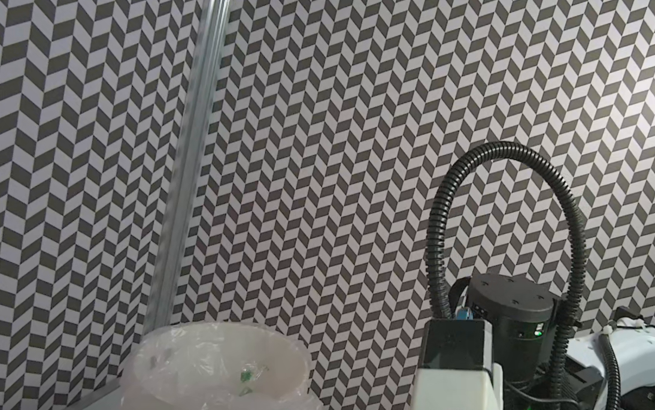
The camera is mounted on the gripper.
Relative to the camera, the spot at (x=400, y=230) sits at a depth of 73.7 centimetres.
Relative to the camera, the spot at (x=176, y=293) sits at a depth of 90.2 centimetres.
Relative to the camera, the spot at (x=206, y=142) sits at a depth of 84.4 centimetres.
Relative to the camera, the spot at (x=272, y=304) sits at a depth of 84.0 centimetres.
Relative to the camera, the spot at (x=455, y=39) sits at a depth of 67.0 centimetres.
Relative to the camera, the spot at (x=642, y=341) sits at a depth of 35.3 centimetres.
